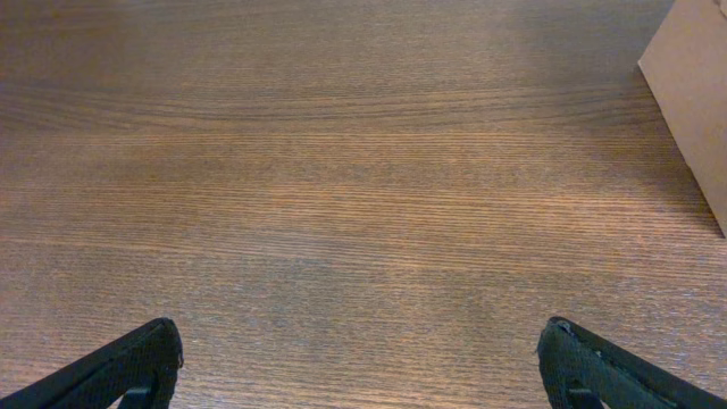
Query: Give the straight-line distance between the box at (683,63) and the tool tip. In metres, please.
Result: Measured at the fingertips, my distance to the box at (683,63) is 0.240 metres.
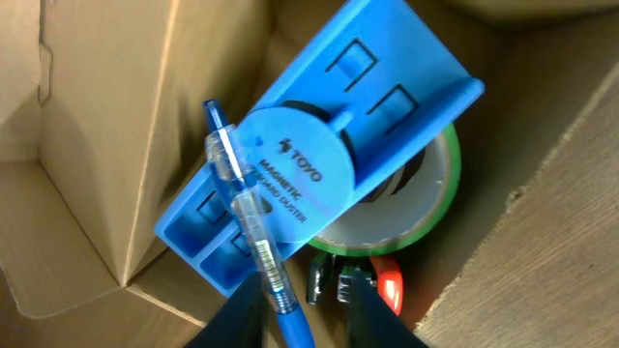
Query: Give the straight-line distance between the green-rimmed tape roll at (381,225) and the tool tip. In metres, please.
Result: Measured at the fingertips, my distance to the green-rimmed tape roll at (381,225) is 0.067 metres.
